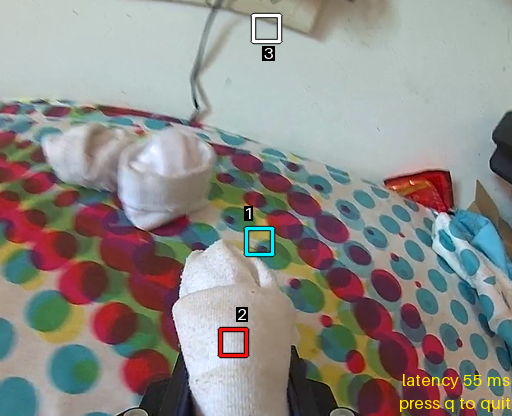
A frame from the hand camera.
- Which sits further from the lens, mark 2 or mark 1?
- mark 1
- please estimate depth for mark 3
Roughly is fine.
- 245 mm
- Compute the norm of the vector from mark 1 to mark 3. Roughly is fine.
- 177 mm
